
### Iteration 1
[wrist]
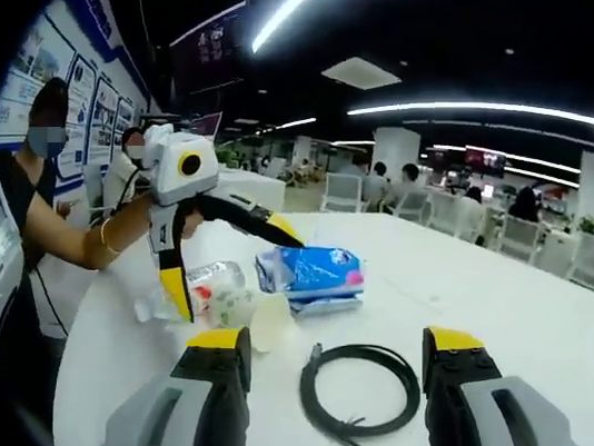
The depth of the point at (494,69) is 179 centimetres.
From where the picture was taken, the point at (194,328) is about 27 centimetres away.

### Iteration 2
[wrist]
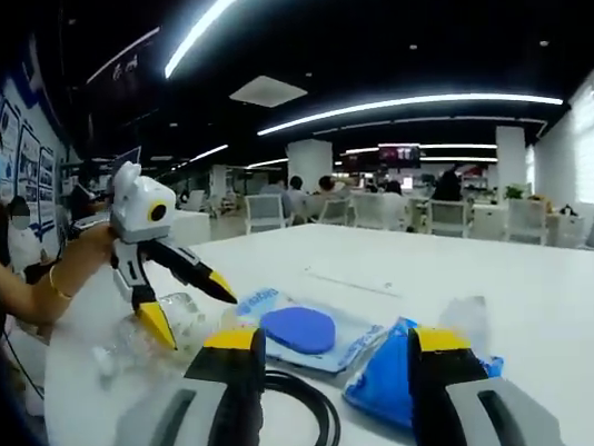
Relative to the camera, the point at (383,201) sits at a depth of 250 centimetres.
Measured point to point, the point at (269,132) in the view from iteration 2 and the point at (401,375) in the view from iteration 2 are 540 centimetres apart.

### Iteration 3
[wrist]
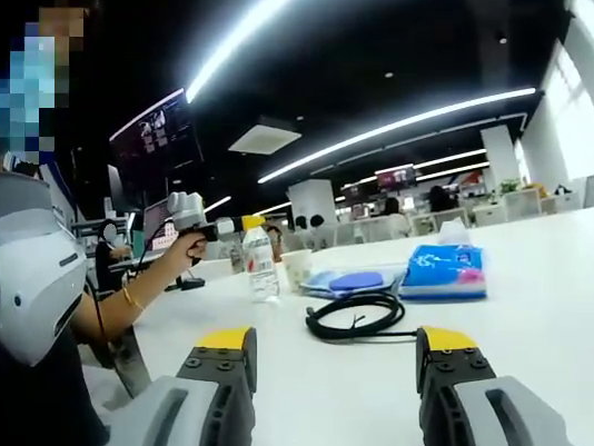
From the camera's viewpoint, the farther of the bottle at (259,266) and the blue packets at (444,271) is the bottle.
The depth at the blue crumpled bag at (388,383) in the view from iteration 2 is 15 centimetres.
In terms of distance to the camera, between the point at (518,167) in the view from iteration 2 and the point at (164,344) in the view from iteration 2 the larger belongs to the point at (518,167) in the view from iteration 2.
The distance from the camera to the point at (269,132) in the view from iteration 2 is 505 centimetres.
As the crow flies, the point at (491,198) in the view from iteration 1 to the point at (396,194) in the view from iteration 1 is 141 centimetres.
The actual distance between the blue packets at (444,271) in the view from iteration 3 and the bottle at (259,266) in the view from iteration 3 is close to 33 centimetres.
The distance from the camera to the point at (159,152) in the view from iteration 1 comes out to 20 centimetres.
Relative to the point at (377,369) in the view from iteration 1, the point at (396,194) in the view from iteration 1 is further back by 270 centimetres.
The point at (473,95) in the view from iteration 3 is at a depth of 271 centimetres.
